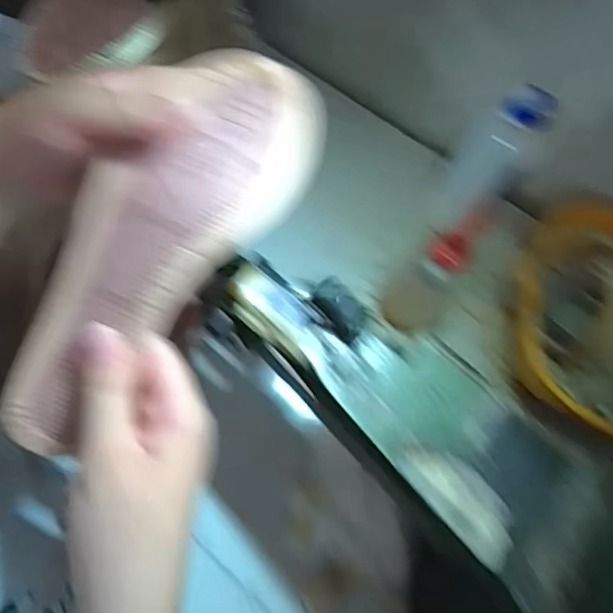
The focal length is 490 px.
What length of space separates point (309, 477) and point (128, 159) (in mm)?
312

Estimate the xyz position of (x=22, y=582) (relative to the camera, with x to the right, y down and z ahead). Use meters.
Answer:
(-0.147, 0.140, 0.258)

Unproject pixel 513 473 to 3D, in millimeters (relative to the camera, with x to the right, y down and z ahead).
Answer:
(105, 83, 273)

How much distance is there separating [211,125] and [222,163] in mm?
20

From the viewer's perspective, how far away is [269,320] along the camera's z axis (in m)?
0.28

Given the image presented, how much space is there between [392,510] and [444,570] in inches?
2.04

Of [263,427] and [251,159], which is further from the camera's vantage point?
[263,427]

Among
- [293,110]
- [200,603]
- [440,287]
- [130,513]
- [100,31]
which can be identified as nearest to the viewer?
[130,513]

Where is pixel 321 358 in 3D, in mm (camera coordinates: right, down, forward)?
(7, 27, 281)

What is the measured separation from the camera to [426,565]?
404 mm

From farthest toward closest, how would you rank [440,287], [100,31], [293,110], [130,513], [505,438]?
1. [440,287]
2. [100,31]
3. [505,438]
4. [293,110]
5. [130,513]

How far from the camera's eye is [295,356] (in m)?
0.28

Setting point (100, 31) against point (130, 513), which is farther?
point (100, 31)

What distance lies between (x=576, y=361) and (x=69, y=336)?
15.55 inches

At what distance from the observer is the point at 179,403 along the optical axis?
0.779 ft

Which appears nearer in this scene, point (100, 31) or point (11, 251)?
point (100, 31)

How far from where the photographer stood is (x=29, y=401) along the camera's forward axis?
9.18 inches

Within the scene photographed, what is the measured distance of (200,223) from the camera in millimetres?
223

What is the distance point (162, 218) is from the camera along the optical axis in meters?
0.22

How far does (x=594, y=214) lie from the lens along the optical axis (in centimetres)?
48.2

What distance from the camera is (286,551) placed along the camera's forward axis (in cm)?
41.2

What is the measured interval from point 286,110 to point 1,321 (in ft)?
1.21

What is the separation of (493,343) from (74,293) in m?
0.40
